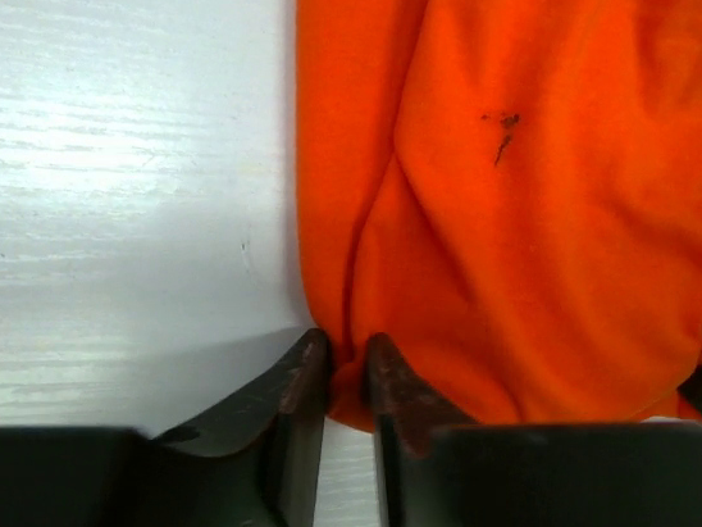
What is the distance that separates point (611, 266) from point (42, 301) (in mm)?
165

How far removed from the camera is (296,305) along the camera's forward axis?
0.147m

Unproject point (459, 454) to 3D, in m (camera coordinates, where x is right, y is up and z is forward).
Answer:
(0.007, -0.013, 0.033)

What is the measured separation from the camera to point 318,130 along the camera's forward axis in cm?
14.1

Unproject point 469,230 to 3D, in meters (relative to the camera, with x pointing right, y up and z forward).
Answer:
(0.034, 0.010, 0.144)

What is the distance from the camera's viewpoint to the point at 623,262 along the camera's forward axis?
16.0 cm

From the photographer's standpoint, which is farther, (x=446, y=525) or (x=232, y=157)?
(x=232, y=157)

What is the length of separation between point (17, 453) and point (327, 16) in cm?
13.2

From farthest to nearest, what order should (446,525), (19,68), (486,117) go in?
1. (486,117)
2. (19,68)
3. (446,525)

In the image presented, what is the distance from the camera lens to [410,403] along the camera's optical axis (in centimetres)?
8.9

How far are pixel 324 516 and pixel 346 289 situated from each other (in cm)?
7.4

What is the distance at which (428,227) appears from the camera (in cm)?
14.6

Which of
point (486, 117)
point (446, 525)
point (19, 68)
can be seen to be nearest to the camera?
point (446, 525)

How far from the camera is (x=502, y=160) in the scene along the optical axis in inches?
5.79

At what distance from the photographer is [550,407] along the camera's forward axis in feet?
0.497

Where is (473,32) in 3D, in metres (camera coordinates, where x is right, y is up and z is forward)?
(0.034, 0.064, 0.141)

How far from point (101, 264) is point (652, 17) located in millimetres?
181

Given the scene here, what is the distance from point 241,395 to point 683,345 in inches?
5.77

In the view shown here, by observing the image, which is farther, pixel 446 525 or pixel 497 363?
pixel 497 363

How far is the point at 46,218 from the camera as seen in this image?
12.6 cm

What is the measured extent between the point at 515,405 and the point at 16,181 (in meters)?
0.149

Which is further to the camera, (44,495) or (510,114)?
(510,114)

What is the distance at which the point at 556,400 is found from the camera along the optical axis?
151mm
